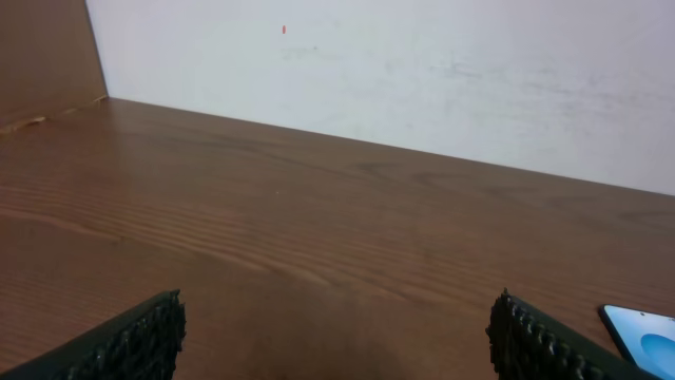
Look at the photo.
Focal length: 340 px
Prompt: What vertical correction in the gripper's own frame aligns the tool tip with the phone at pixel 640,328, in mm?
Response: Down: 176 mm.

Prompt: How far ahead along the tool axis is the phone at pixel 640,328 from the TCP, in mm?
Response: 152 mm.

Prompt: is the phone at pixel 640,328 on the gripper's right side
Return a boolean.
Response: True

